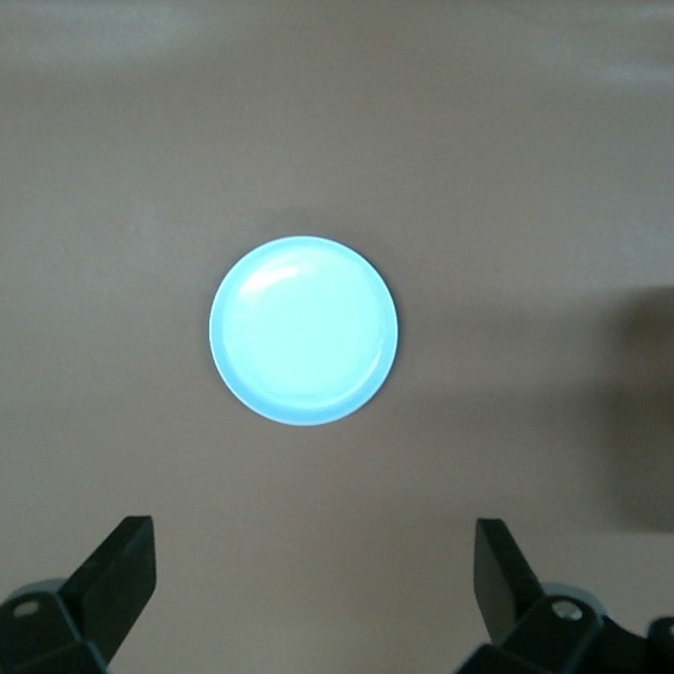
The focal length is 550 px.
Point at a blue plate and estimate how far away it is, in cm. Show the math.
Location: (304, 330)
Edge pixels: (209, 330), (398, 330)
Apparent size = 398 - 209 = 189 px
Actual size ~ 18.5 cm
Depth = focal length * actual size / apparent size = 550 * 18.5 / 189 = 53.8 cm
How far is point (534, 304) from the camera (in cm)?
54.6
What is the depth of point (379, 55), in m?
0.524
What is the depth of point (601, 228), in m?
0.537
